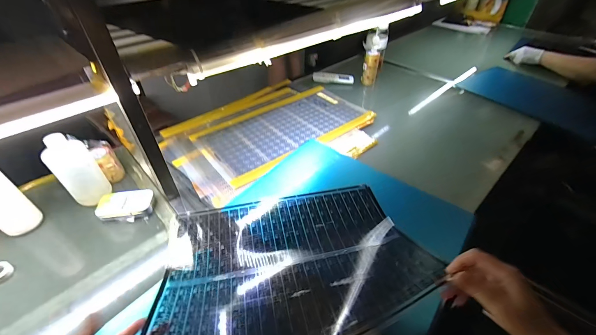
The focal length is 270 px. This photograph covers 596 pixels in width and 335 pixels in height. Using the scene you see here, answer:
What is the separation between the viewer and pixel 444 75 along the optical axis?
5.110 ft

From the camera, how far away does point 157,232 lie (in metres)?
0.57

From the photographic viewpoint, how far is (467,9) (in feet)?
4.59

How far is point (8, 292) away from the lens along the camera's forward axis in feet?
1.59

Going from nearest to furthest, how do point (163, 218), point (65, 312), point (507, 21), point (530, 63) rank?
point (65, 312) → point (163, 218) → point (530, 63) → point (507, 21)

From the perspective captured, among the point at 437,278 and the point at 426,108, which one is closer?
the point at 437,278

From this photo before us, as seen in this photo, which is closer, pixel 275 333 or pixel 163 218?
pixel 275 333

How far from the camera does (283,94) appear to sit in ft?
3.21

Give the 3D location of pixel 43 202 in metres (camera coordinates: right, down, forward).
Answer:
(-0.565, 0.078, 0.608)

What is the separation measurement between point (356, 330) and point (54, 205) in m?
0.67

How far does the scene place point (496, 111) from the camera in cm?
83.2

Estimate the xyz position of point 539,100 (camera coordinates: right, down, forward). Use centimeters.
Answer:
(82.0, -22.7, 93.0)

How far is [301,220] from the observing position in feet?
1.93

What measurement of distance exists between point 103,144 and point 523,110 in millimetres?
1330

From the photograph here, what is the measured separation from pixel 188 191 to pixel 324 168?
0.34m

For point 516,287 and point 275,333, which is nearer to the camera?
point 516,287

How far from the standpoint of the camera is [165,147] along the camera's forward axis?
2.511 ft

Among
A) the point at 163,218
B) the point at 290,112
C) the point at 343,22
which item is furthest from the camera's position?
the point at 290,112

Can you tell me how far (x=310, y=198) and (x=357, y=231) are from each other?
12.9 centimetres

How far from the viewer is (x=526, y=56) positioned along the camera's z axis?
102.2 cm

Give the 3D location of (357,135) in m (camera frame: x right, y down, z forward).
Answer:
(0.175, -0.093, 0.799)

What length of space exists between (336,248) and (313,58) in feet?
6.21

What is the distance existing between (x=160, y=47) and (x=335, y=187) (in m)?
0.45
